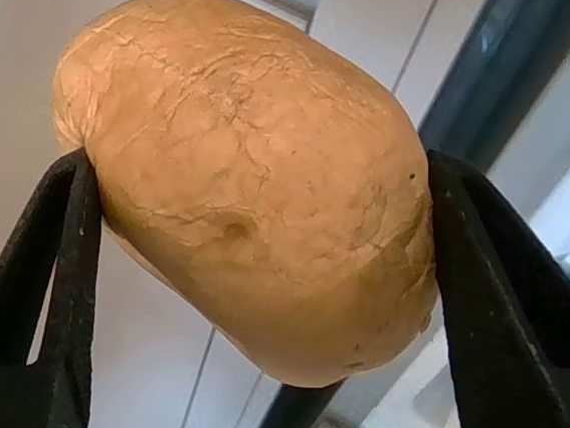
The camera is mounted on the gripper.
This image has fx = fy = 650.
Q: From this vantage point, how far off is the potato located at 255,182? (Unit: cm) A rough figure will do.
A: about 10 cm
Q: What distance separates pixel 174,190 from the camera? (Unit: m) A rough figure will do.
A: about 0.10 m
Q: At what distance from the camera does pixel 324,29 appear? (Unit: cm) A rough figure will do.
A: about 32 cm
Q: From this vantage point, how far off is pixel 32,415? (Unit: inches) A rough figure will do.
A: about 3 in
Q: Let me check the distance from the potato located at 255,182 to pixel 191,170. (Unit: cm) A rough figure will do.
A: about 1 cm
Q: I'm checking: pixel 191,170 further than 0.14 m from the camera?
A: nope
